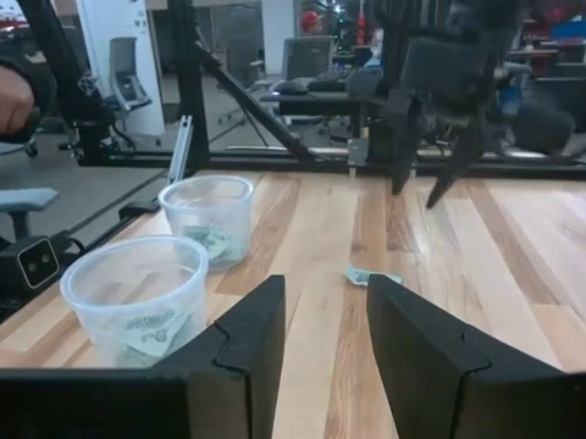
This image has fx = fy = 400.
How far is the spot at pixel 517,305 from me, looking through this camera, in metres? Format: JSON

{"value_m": 0.377}

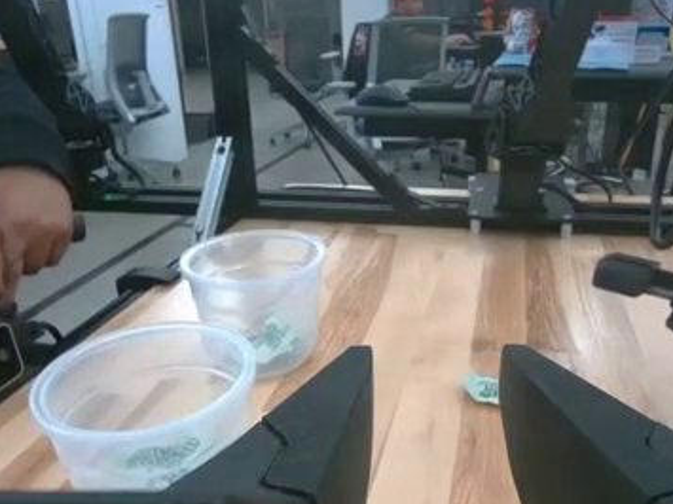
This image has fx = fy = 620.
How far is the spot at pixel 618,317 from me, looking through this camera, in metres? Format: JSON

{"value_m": 0.515}

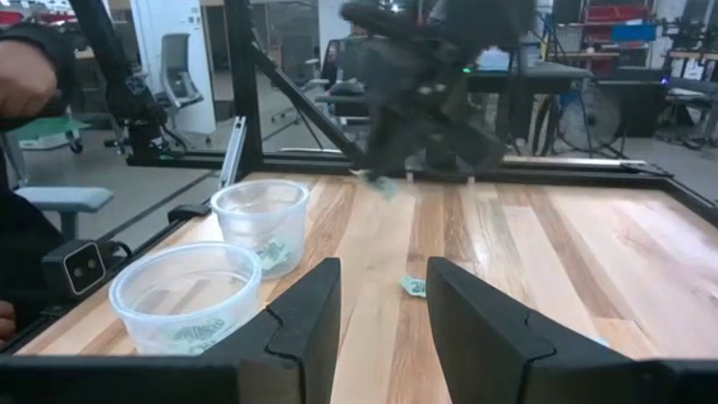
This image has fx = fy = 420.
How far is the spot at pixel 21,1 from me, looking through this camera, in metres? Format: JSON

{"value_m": 3.336}

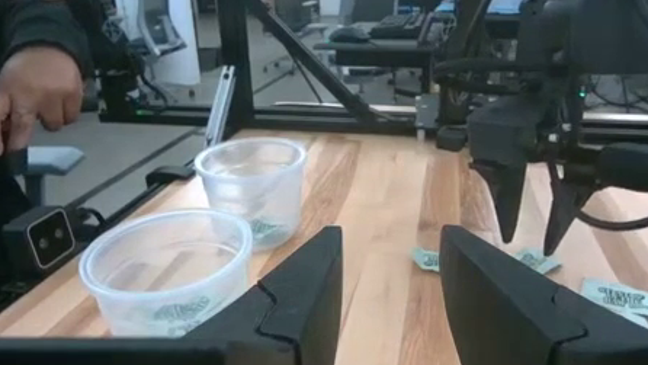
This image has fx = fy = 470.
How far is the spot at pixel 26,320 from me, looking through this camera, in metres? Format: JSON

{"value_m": 0.383}

